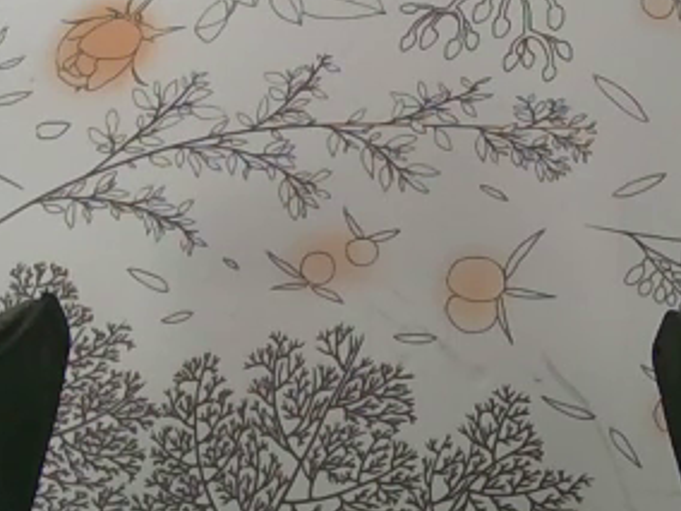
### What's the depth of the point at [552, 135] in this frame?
Roughly 18.6 cm

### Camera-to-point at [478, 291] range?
Roughly 18.0 cm

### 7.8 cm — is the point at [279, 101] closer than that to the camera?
No

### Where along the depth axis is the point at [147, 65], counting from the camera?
Roughly 19.7 cm

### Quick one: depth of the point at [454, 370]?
Roughly 17.7 cm

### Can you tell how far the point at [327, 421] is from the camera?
Roughly 17.6 cm

